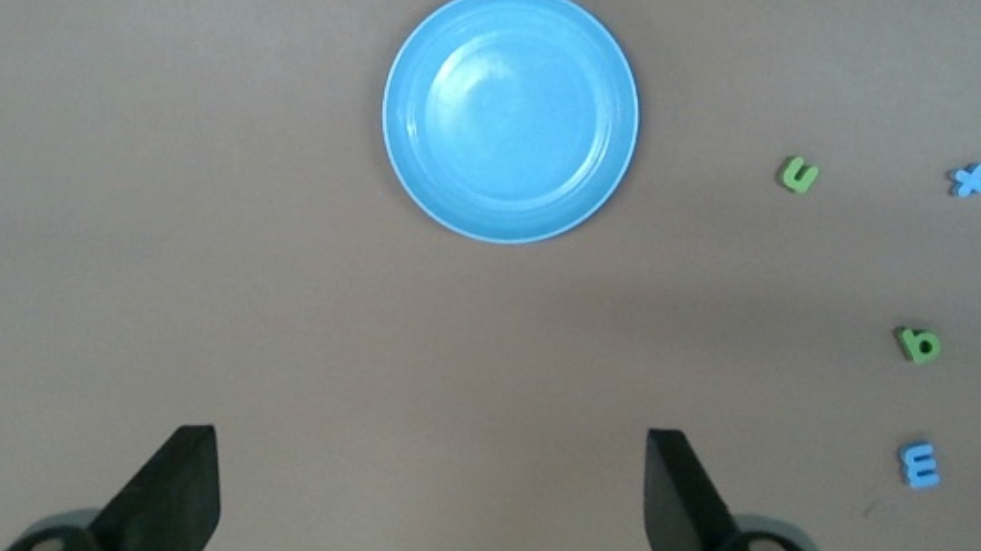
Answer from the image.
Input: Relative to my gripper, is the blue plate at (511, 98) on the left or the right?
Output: right
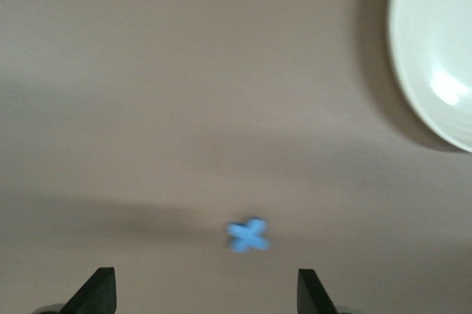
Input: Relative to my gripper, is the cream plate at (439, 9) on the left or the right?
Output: right
